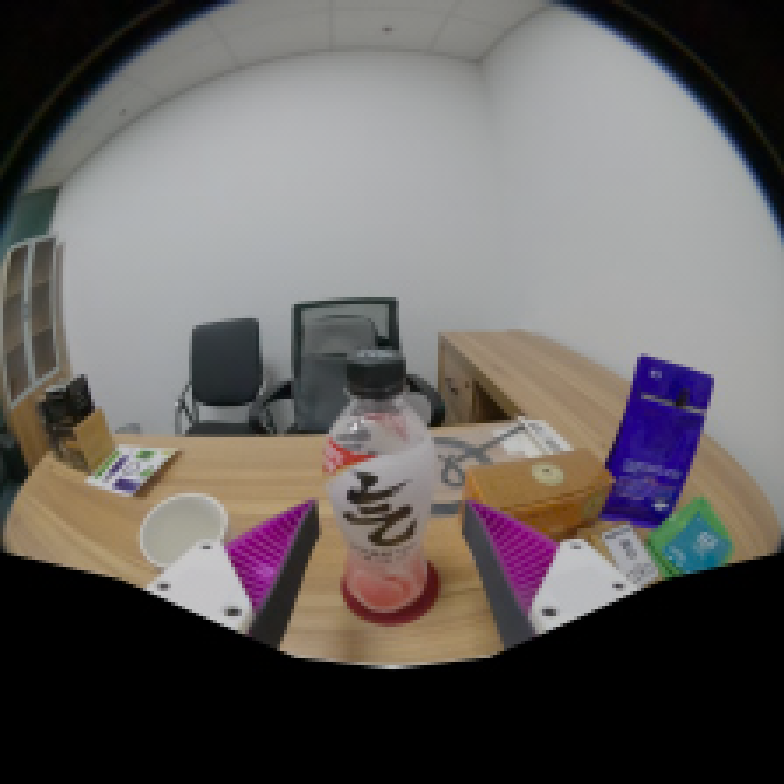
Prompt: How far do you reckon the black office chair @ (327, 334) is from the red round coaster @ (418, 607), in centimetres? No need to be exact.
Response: 94 centimeters

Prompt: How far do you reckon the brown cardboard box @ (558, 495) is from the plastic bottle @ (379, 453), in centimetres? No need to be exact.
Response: 19 centimeters

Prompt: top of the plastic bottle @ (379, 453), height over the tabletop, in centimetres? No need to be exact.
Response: 21 centimeters

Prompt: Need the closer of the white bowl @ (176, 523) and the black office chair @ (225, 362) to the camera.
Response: the white bowl

